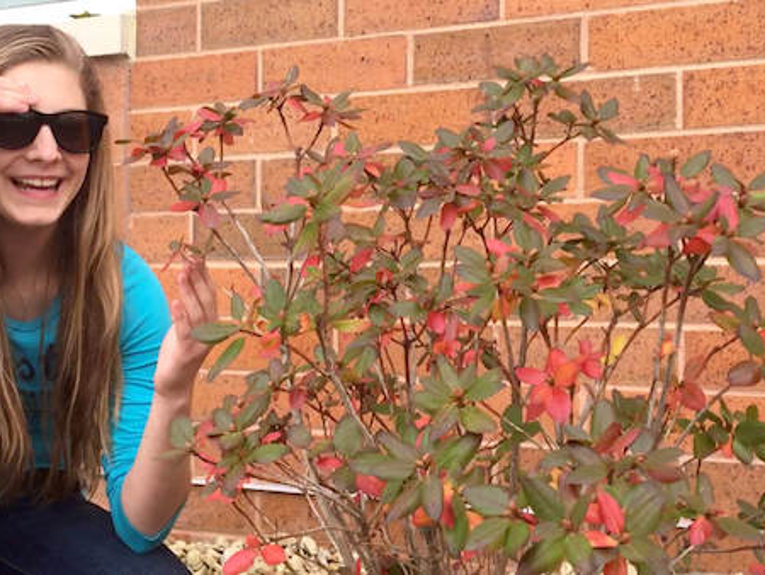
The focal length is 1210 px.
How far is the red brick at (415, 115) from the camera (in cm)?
299.2
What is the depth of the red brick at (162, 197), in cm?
330.0
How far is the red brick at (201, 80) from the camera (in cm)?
326.6
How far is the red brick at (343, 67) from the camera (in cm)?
308.6
